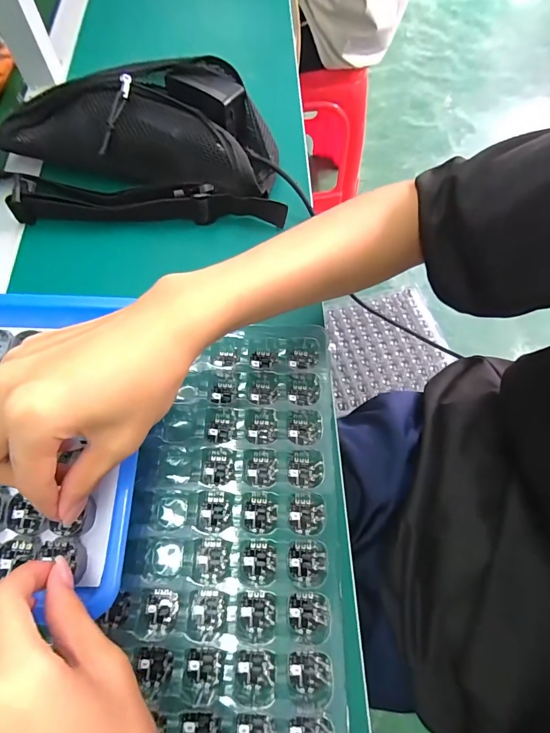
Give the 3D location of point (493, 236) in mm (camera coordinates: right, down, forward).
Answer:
(131, -77, 237)

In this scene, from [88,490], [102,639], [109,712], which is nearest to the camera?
[109,712]

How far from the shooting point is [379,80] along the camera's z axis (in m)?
1.564

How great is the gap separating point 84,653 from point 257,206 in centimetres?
37.1

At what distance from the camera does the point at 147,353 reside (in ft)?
0.622

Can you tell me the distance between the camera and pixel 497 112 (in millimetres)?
1475

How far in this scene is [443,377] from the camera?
41.3 centimetres

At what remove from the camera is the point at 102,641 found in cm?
16.8

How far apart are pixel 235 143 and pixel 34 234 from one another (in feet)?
0.740

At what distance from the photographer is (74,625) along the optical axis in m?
0.171

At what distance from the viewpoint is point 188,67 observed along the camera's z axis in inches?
15.04

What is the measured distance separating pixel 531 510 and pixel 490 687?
0.140 metres

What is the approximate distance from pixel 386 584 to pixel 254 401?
209mm

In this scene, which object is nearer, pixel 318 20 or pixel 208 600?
pixel 208 600

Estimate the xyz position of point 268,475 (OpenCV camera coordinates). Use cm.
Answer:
(-0.5, 8.5, 28.6)

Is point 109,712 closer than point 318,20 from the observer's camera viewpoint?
Yes

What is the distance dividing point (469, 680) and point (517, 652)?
4.3 centimetres

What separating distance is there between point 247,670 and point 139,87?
498 mm

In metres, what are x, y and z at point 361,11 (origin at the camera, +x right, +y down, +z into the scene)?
(0.165, -0.686, 0.779)

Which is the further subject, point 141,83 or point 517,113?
point 517,113

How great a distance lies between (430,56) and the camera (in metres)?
1.644

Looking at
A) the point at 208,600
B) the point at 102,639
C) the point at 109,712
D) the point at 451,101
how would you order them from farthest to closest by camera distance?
the point at 451,101 → the point at 208,600 → the point at 102,639 → the point at 109,712

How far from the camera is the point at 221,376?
318 mm
